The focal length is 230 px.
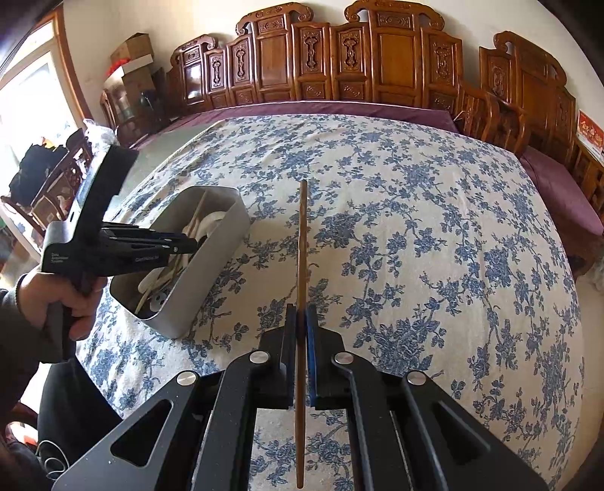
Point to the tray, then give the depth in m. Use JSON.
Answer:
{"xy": [223, 246], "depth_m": 0.275}

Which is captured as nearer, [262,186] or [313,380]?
[313,380]

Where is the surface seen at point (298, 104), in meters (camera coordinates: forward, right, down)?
(1.045, -0.014, -0.791)

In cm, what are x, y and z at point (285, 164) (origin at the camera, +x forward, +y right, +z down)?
(42.7, -2.9, -17.5)

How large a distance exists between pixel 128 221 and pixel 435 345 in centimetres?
58.2

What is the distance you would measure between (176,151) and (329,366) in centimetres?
74.9

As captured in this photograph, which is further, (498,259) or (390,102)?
(390,102)

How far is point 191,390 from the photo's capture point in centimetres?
5.9

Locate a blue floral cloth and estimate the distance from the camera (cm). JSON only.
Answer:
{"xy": [415, 227], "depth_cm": 28.6}

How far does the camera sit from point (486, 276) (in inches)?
8.75

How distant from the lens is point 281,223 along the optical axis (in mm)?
323

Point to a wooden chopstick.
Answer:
(302,242)

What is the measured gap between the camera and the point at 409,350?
19.3 cm

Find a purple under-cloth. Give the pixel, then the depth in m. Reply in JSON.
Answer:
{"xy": [340, 110], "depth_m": 0.916}

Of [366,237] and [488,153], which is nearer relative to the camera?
[366,237]

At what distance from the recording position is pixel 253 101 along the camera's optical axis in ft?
4.079

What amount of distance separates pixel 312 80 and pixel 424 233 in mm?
1220

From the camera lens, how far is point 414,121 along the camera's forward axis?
2.544 feet

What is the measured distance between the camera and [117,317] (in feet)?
0.845

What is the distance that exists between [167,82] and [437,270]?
2.248 metres

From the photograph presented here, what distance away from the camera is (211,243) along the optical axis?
9.98 inches
